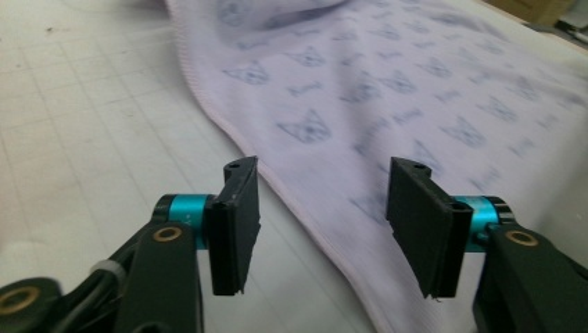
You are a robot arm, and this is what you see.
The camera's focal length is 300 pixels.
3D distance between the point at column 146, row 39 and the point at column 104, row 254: 0.162 m
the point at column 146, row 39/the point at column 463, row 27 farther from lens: The point at column 463, row 27
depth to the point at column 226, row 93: 0.188 m
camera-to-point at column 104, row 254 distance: 0.113 m
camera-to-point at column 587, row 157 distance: 0.217 m
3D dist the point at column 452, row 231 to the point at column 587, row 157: 0.230 m
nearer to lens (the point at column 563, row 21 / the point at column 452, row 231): The point at column 452, row 231
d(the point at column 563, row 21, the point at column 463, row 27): 3.170 m
